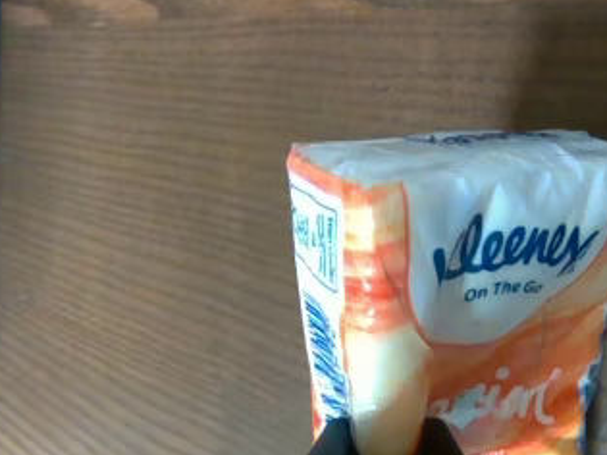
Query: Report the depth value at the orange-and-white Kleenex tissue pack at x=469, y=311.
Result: 8.3 centimetres
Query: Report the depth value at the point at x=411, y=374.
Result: 7.9 centimetres
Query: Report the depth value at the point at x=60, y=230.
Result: 23.8 centimetres
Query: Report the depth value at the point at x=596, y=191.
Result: 8.4 centimetres
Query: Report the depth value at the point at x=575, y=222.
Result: 8.4 centimetres
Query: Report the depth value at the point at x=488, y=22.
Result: 12.6 centimetres
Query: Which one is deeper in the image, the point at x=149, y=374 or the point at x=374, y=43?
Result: the point at x=149, y=374
